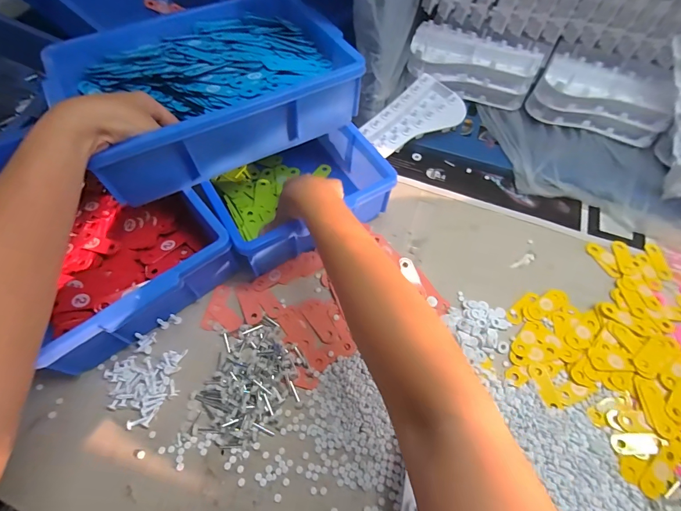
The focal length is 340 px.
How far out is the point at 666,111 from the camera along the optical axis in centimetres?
59.6

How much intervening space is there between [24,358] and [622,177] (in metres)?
0.795

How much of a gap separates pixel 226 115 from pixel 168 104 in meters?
0.133

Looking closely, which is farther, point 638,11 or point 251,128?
point 638,11

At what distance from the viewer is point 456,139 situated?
638 millimetres

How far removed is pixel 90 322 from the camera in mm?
363

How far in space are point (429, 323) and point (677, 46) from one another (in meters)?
0.618

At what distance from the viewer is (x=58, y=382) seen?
0.419m

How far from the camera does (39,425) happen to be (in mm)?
397

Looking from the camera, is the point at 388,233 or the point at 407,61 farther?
the point at 407,61

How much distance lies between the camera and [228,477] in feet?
1.230

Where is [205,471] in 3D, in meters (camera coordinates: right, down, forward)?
(-0.149, 0.239, 0.377)

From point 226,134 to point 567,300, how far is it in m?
0.524

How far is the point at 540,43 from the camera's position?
635 mm

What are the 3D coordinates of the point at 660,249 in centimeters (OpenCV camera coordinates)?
(51.3, -1.0, 54.4)

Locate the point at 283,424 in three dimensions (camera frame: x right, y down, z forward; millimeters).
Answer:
(-67, 200, 402)

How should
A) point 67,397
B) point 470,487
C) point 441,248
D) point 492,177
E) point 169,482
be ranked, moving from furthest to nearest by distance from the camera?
point 492,177 → point 441,248 → point 67,397 → point 169,482 → point 470,487

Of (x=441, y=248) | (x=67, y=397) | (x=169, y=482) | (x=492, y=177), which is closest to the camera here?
(x=169, y=482)

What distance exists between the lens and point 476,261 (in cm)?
54.3

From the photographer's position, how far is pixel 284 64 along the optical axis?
0.475 m

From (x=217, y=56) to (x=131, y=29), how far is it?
145 mm

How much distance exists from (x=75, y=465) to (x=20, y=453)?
6.9cm

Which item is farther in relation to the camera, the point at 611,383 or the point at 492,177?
the point at 492,177
